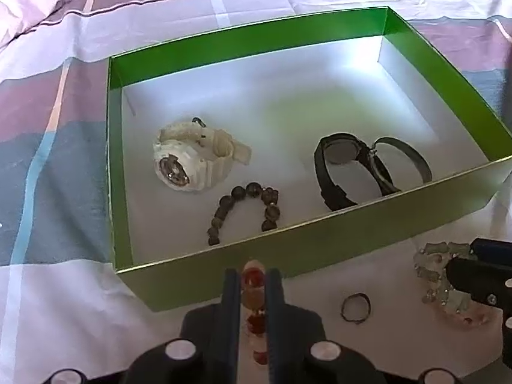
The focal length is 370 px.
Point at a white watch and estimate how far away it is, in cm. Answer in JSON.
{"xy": [194, 157], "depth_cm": 26.8}
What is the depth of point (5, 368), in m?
0.209
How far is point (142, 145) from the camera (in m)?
0.326
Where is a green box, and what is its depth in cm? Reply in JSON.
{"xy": [331, 238], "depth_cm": 21.4}
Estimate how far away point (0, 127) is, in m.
0.364
